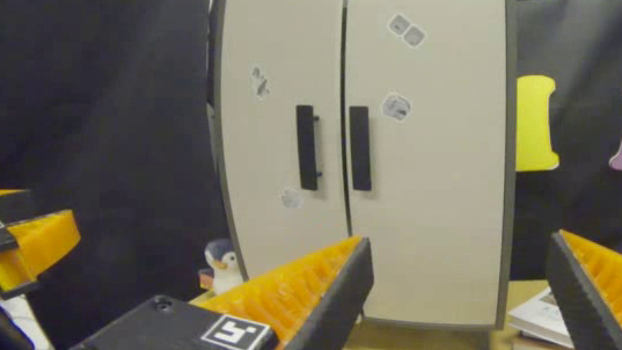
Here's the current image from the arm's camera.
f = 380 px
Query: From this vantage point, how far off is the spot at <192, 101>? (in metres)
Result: ~1.300 metres.
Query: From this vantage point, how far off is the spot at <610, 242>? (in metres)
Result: ~0.871 metres.
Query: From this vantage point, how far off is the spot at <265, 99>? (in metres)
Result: ~0.634 metres.
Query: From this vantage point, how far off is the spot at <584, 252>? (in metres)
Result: ~0.108 metres.
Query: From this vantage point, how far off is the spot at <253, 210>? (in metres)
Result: ~0.715 metres.
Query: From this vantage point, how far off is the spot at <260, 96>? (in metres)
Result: ~0.639 metres.
